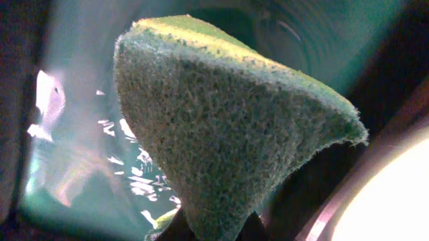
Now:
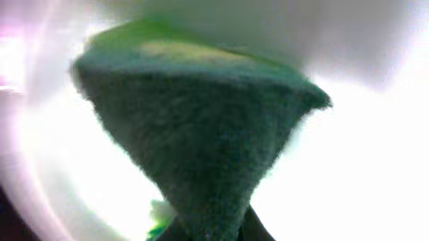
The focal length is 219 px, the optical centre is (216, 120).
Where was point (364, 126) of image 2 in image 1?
out of view
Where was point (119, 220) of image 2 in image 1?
[322, 224]
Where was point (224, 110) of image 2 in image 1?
moved
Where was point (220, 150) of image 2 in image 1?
moved
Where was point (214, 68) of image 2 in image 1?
moved
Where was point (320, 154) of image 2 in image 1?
out of view
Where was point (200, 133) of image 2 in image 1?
moved
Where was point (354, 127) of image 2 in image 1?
out of view
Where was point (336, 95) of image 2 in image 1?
out of view
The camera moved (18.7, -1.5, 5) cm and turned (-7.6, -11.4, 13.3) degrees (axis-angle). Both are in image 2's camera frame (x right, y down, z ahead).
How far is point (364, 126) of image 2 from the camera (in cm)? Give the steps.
In image 1: out of view, so can't triangulate
Estimated depth ≈ 8.5 cm
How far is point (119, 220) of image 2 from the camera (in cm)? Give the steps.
In image 1: (322, 224)
Lens distortion: small
Corrected for the turn = (322, 224) rotated by (7.6, 11.4, -13.3) degrees = (396, 168)
Parallax in x = 396 − 119 = 277 px
Pixels from centre = 396 − 216 = 180 px
Depth = (focal length × move right − pixels from centre × move ahead) / parallax = (219 × 18.7 − 180 × 5) / 277 = (4095.3 − 900) / 277 = 3195.3 / 277 = 11.5 cm
